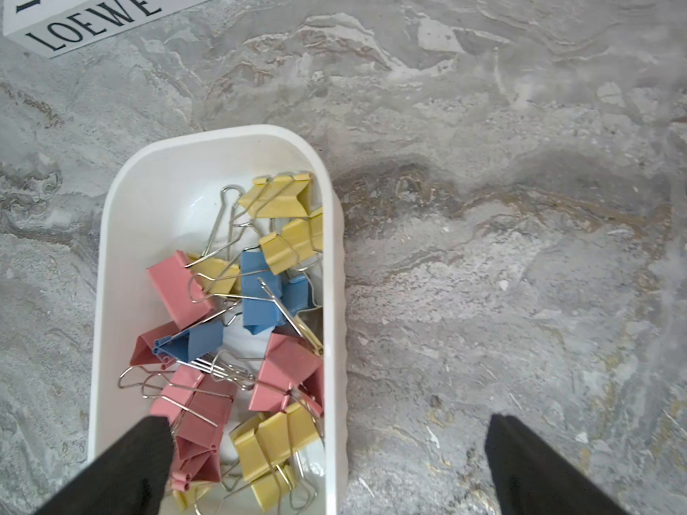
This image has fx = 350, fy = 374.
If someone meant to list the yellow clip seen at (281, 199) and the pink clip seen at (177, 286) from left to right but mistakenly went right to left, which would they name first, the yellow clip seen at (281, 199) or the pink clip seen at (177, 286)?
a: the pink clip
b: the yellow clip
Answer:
b
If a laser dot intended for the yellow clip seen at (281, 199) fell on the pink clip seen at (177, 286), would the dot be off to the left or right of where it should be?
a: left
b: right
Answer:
a
